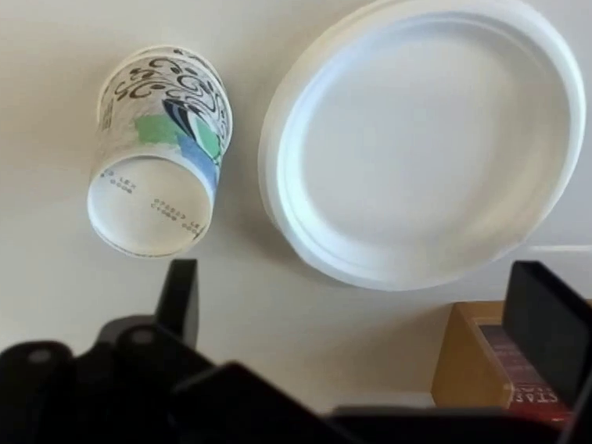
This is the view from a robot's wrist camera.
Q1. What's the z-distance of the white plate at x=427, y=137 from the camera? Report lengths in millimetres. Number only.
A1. 409

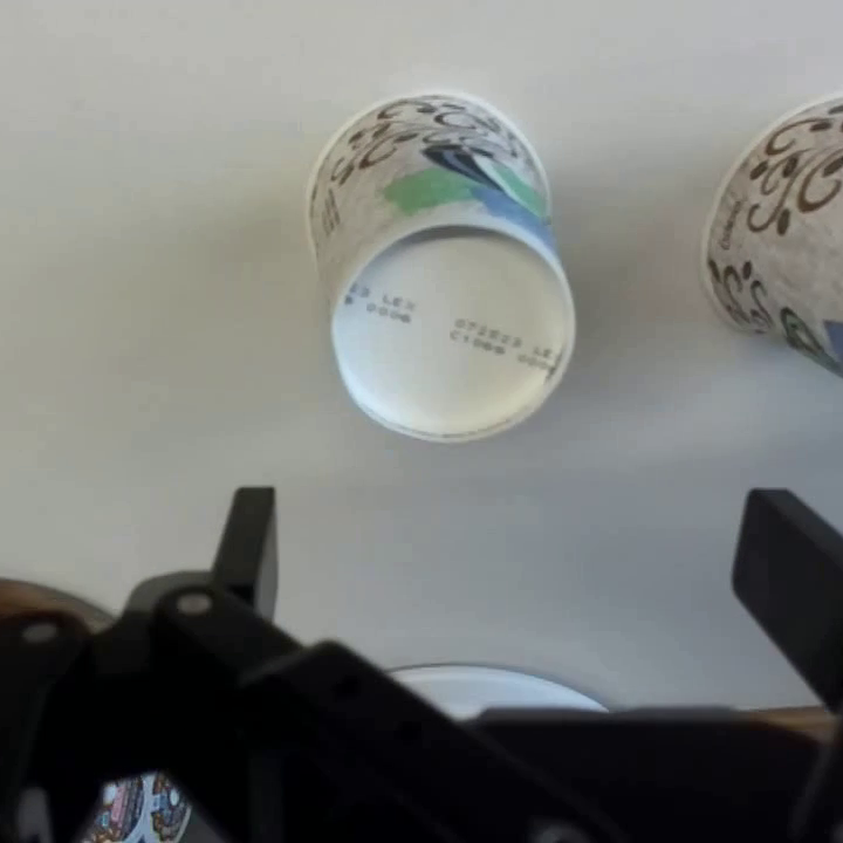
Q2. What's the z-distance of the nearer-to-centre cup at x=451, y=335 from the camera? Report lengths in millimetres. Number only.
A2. 211

